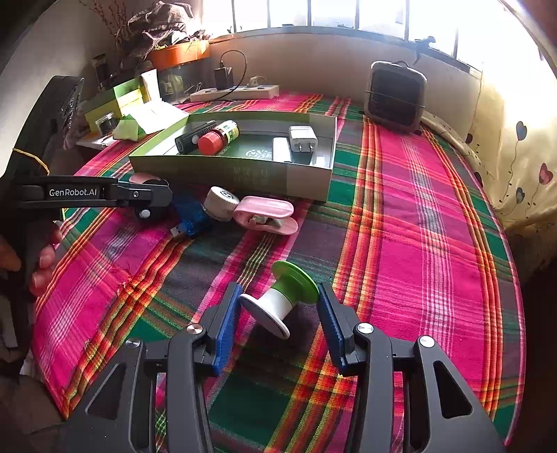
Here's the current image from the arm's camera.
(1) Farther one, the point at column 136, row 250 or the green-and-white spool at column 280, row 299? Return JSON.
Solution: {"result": "point at column 136, row 250"}
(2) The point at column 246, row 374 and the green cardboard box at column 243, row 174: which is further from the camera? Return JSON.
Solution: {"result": "green cardboard box at column 243, row 174"}
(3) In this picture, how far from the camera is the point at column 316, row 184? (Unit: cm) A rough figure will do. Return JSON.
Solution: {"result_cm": 18}
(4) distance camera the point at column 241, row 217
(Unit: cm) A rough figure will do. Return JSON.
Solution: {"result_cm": 17}
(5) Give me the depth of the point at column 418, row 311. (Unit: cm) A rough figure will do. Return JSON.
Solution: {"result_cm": 12}
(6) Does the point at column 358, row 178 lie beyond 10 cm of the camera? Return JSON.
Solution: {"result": true}
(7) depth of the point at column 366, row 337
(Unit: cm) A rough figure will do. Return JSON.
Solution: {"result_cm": 7}
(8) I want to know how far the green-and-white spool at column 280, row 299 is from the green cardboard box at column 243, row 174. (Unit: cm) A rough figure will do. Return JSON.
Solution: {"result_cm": 13}
